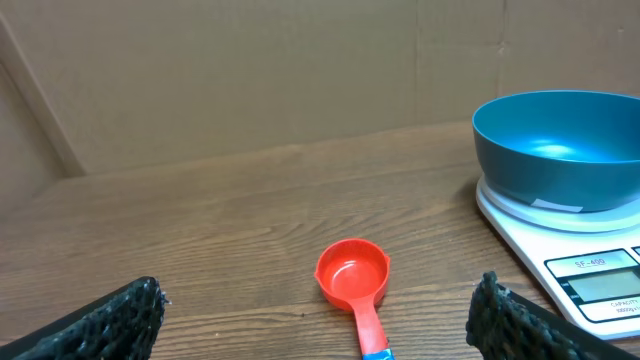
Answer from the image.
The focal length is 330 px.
tool tip to the blue bowl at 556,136 (centimetres)	39.8
range to the white scale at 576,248 from gripper tips (centimetres)	28.2
the scoop at 354,263 side relative to gripper (left/right)	right
lateral gap from the jaws to the TARE button at 607,260 (centimetres; positive means right)	23.2
